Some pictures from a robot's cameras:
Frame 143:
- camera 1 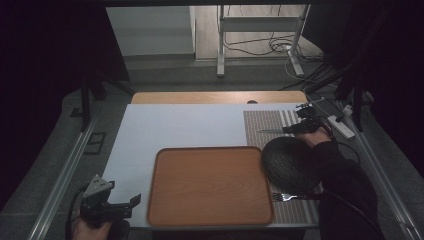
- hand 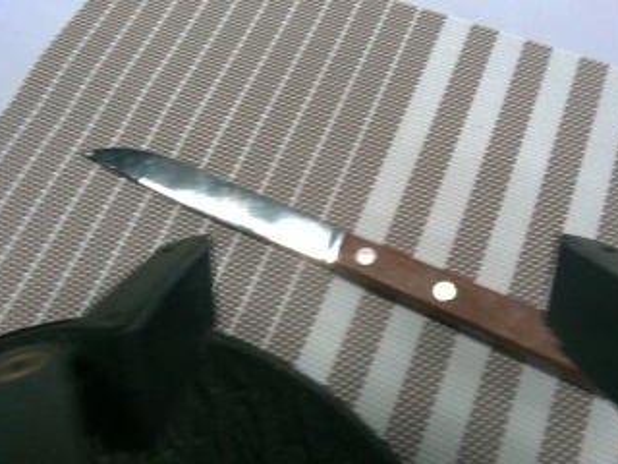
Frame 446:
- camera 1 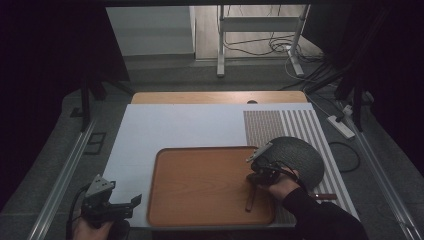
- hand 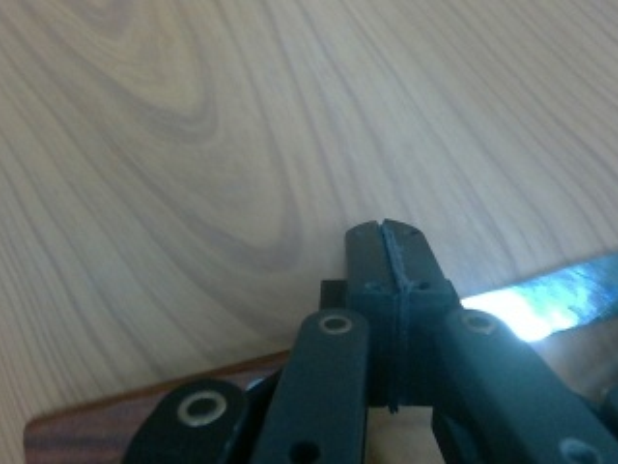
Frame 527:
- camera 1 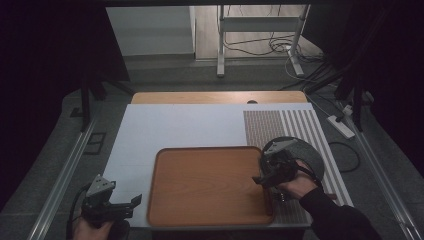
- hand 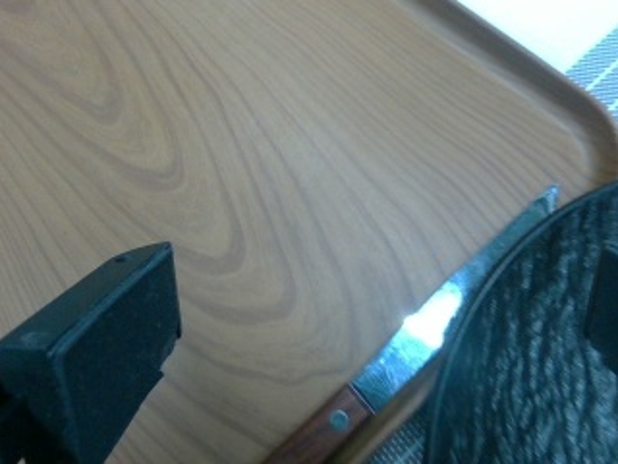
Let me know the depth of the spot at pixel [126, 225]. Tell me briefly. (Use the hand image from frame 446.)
Somewhere near 0.126 m.

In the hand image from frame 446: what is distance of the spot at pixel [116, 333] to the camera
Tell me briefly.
Somewhere near 0.121 m.

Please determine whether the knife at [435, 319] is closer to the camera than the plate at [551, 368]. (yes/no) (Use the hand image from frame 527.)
no

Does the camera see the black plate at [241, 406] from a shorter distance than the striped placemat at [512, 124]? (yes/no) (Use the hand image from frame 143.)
yes

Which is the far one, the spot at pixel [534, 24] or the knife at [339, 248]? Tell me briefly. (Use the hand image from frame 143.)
The spot at pixel [534, 24] is deeper.

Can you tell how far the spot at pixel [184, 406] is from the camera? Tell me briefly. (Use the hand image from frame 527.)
0.148 m or so.

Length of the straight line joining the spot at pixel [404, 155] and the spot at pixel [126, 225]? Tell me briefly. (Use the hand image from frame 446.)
I get 0.082 m.

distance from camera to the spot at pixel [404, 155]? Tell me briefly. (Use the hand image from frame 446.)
Maybe 0.116 m.

